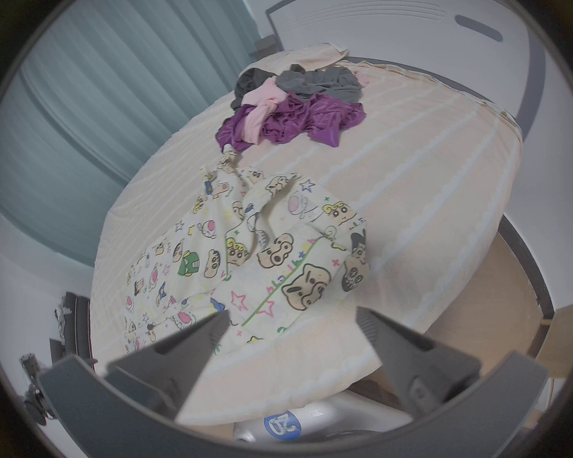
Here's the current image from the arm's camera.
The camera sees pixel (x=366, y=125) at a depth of twenty-nine centimetres.
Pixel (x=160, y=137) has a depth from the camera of one hundred six centimetres.
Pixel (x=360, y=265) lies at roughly seventeen centimetres from the camera.
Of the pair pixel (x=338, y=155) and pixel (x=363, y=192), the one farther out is pixel (x=338, y=155).
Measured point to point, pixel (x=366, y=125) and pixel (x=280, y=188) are twenty-five centimetres apart.
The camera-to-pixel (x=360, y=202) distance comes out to twenty-two centimetres.
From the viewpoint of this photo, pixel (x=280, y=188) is twenty-five centimetres away.
